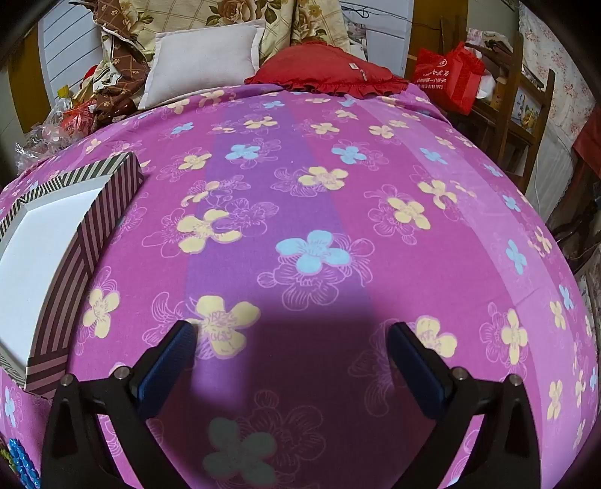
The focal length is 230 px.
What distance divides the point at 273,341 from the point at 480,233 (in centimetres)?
20.6

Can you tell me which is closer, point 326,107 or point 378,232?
point 378,232

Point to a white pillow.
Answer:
(203, 60)

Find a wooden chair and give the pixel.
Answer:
(526,109)

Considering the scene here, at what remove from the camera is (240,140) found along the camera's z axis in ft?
0.80

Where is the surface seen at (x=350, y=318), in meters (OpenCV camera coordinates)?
(0.033, 0.033, 0.120)

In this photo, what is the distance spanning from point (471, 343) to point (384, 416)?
0.07 m

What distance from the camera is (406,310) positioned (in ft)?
0.40

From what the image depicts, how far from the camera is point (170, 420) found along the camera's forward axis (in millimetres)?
83

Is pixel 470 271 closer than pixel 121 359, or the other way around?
pixel 121 359

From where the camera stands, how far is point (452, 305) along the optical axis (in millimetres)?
121

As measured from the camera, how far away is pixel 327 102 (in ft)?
1.13

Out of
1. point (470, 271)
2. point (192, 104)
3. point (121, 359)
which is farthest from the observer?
point (192, 104)

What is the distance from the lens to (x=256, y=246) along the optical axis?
0.15 m

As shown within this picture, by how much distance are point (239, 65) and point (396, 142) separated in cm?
59.9

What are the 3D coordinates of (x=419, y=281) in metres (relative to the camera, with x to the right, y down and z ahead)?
(0.084, 0.016, 0.133)

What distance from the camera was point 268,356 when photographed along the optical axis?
108 millimetres

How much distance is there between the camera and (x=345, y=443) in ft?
0.26

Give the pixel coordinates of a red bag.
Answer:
(447, 79)

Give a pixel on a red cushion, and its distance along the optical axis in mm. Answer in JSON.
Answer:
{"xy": [331, 72], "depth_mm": 381}

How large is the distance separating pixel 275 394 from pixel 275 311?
0.04 metres
